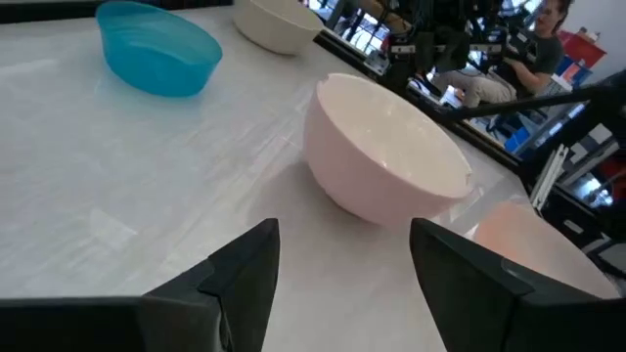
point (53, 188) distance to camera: 8.3 in.
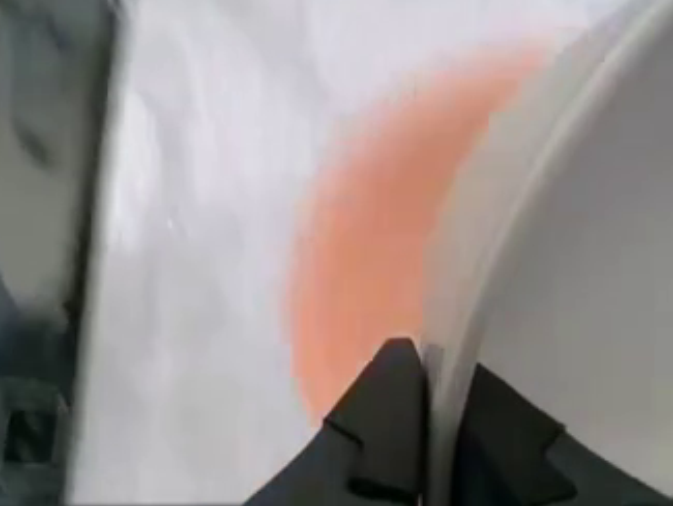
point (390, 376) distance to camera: 3.5 in.
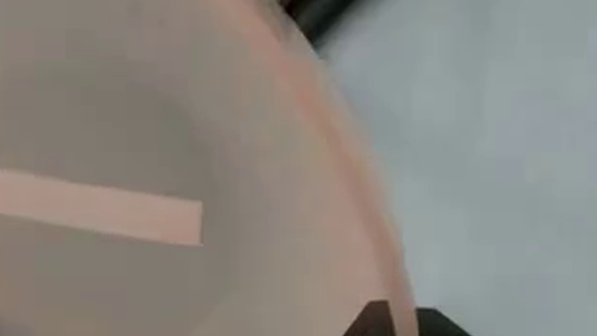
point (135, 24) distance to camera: 5.5 in.
